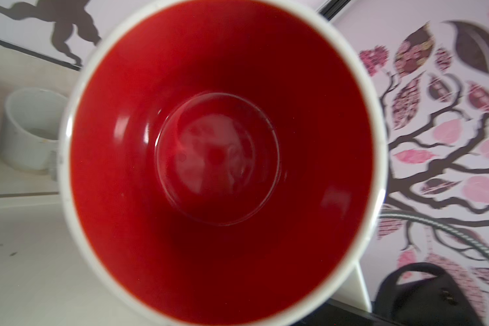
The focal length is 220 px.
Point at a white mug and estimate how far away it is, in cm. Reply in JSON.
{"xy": [34, 106], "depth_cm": 33.0}
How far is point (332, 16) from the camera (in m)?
0.710
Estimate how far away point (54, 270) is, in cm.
29.5
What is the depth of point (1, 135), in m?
0.297
